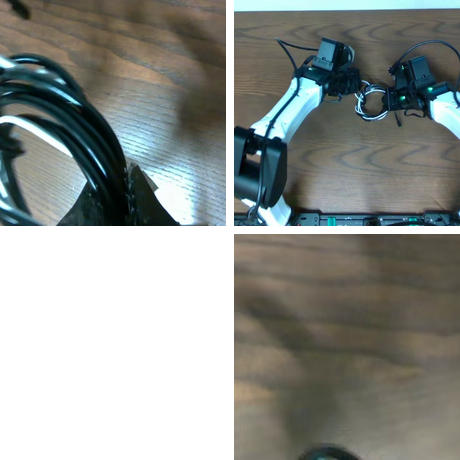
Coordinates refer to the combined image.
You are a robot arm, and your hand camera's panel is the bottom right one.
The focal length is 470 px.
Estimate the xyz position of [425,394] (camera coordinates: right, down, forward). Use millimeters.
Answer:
(46, 29, 302)

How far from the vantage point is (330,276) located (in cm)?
24.7

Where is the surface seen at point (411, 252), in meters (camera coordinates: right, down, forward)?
(0.035, -0.054, 0.290)

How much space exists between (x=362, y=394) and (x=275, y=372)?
60 millimetres

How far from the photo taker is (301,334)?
0.771ft

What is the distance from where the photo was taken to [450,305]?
0.316 meters

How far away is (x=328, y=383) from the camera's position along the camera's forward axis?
0.248 metres

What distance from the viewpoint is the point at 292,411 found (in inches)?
9.14

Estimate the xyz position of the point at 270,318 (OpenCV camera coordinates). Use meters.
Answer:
(-0.036, -0.013, 0.222)

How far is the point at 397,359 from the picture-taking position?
0.284 m

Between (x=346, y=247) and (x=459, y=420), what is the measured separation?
0.142 meters

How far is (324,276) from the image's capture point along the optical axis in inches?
9.64

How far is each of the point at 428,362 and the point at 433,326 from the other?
2.2 centimetres

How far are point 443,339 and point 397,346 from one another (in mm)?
42

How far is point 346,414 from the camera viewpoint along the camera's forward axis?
0.844ft

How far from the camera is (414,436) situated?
29.6 centimetres
